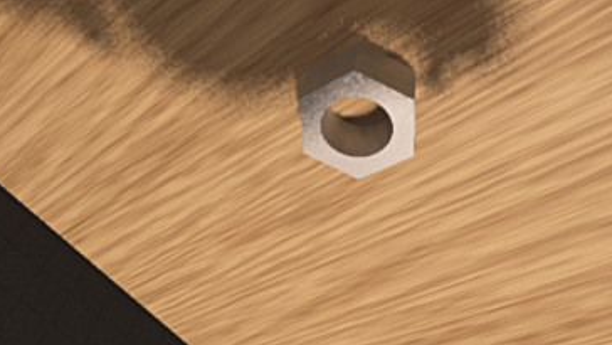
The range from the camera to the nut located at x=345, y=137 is 18.4 cm.
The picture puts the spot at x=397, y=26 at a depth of 16.8 cm.
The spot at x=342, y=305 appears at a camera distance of 24.5 cm.
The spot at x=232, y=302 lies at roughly 25.5 cm from the camera.
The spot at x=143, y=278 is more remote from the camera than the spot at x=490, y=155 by 6.6 cm.
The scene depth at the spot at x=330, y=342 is 26.1 cm.
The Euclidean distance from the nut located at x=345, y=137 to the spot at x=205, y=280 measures 10.1 cm.
